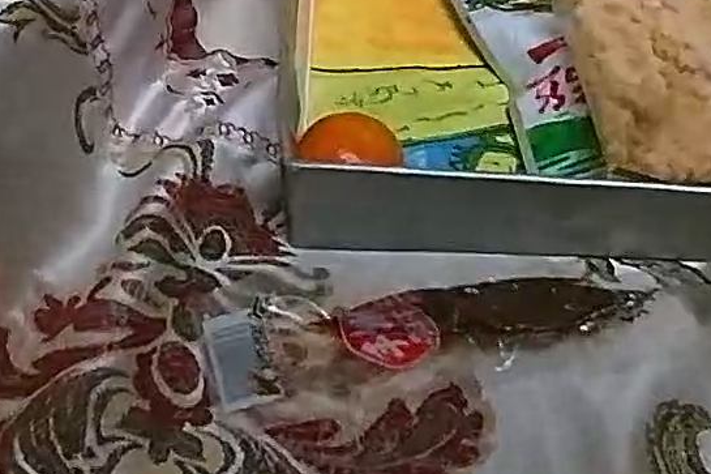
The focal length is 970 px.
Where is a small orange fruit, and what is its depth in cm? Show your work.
Location: (350, 139)
Opposite edges: (302, 135), (399, 140)
Apparent size = √((399 − 302)² + (140 − 135)²) = 97 px
True size ≈ 3.0 cm
Distance from the camera = focal length × true size / apparent size = 970 × 3.0 / 97 = 30.0 cm
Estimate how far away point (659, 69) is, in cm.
29.4
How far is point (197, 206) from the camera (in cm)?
28.7
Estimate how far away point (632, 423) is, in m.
0.23
